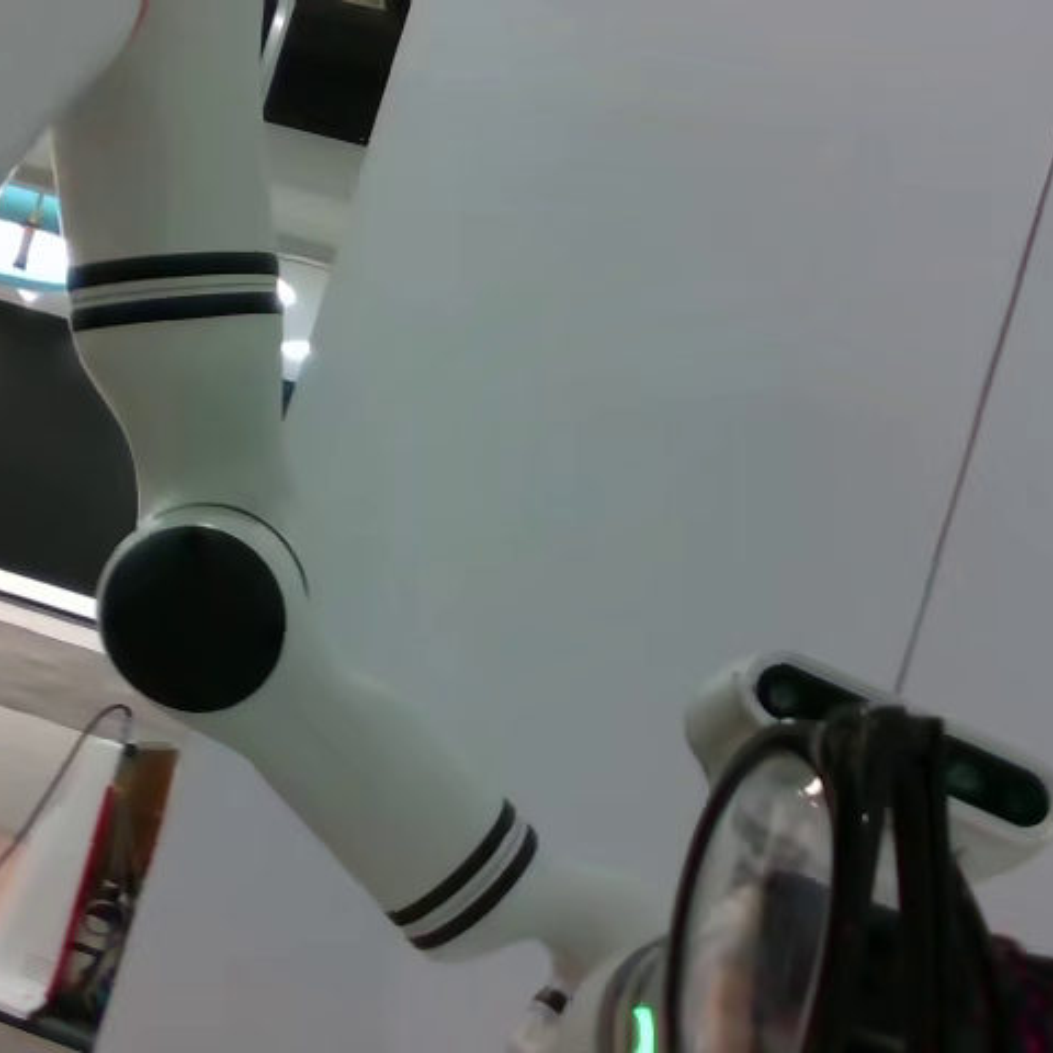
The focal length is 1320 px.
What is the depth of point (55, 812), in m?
1.548
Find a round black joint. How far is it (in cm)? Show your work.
Position in the image: (191, 615)
Edges: (128, 554), (260, 686)
Apparent size = √((260 - 128)² + (686 - 554)²) = 187 px
Actual size ≈ 5.2 cm
Depth = focal length · actual size / apparent size = 1320 · 5.2 / 187 = 36.7 cm
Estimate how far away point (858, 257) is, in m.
0.694
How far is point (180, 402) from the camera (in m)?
0.386
